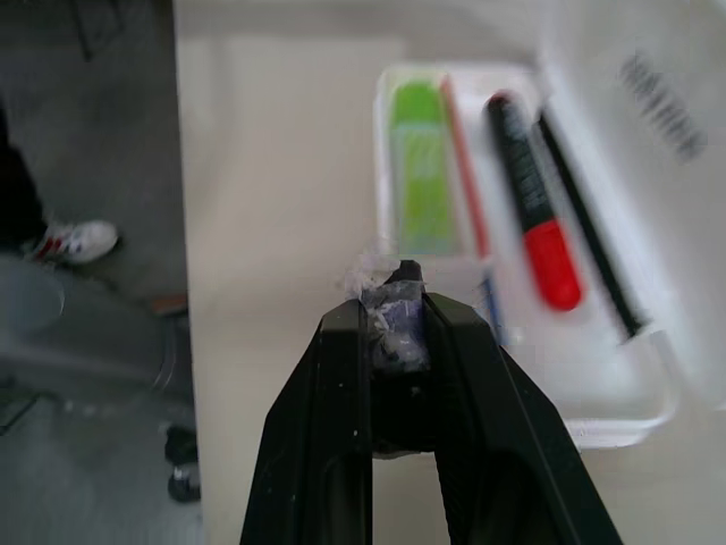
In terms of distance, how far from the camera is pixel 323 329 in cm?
7.7

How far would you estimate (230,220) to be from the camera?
0.646 ft

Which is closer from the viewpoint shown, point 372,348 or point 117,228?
point 372,348

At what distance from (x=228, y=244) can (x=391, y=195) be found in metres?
0.07

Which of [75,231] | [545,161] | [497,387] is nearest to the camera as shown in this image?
[497,387]

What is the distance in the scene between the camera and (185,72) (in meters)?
0.26

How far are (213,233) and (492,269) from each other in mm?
118

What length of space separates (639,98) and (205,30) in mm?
251

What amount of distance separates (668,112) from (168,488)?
88.8 centimetres

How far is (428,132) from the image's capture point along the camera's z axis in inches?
8.26

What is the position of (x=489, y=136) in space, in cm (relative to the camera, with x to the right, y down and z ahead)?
(6.8, -6.9, 22.8)

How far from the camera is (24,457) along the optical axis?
2.708 feet

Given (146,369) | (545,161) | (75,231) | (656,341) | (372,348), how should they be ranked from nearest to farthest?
(372,348), (656,341), (545,161), (146,369), (75,231)

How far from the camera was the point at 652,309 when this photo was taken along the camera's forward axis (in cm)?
16.6

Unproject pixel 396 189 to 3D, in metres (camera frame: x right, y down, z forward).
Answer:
(0.017, -0.036, 0.196)

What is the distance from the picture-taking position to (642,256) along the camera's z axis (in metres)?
0.18

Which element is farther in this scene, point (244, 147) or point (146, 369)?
point (146, 369)

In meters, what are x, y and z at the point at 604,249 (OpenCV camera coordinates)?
(0.103, -0.010, 0.185)

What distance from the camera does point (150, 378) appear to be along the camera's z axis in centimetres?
37.4

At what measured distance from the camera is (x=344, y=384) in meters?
0.07

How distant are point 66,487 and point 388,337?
0.97 metres

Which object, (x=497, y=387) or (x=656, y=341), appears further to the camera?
(x=656, y=341)

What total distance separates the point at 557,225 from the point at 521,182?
0.03 metres
